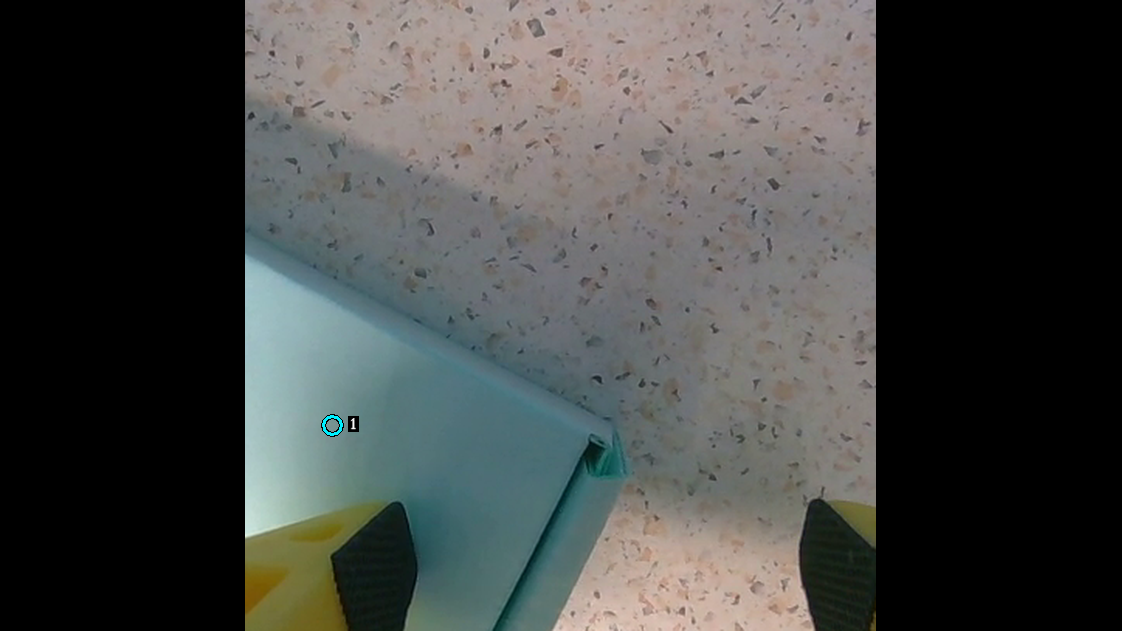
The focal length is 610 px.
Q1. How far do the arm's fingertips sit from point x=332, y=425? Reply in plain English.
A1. About 1.8 inches straight-line.

